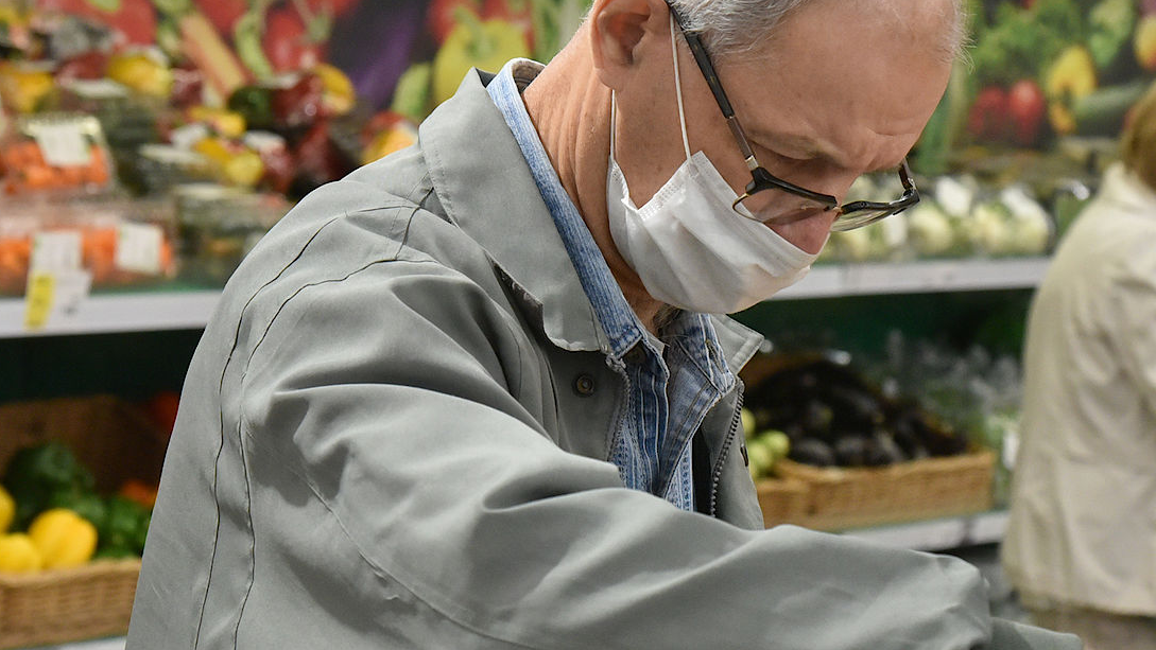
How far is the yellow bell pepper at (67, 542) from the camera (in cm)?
302.9
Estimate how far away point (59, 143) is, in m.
2.920
